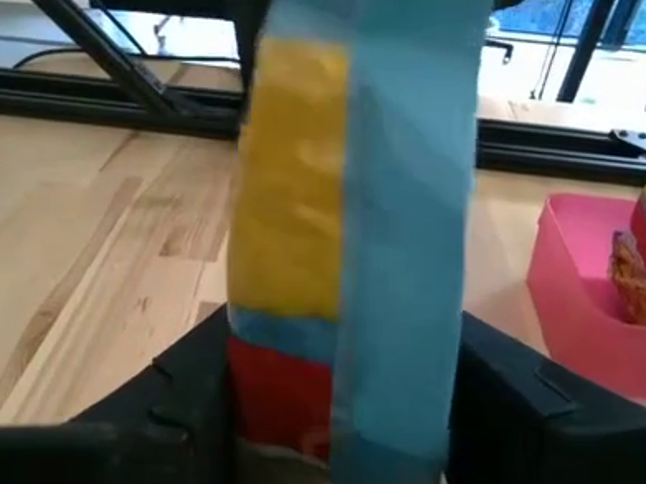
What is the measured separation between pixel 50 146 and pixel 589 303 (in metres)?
0.469

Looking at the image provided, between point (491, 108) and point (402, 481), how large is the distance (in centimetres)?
60.7

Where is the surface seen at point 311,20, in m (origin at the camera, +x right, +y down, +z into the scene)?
(-0.002, -0.027, 0.065)

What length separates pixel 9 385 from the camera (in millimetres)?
296

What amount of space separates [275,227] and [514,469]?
4.2 cm

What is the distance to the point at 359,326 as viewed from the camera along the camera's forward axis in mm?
70

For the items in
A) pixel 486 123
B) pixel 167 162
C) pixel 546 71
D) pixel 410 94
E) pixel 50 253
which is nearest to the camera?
pixel 410 94

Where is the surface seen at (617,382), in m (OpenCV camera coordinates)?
(0.177, 0.084, 0.335)

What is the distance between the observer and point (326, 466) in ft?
0.254

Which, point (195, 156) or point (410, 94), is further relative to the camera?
point (195, 156)

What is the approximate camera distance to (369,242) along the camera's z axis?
0.067m

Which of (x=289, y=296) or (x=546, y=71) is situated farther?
(x=546, y=71)

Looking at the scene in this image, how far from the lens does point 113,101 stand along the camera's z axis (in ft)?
1.777

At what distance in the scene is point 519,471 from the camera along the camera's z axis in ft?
0.221

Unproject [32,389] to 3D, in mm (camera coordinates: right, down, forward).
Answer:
(-167, 84, 297)

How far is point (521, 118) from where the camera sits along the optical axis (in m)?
0.607

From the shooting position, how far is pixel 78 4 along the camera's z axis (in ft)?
1.539

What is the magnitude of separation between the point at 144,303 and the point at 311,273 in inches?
12.32

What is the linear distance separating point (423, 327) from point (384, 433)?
0.054ft

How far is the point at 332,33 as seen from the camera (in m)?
0.064

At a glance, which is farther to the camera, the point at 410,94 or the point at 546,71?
the point at 546,71

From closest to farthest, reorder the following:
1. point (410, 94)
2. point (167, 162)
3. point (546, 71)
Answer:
point (410, 94)
point (167, 162)
point (546, 71)

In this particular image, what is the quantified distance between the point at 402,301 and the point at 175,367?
0.032 meters
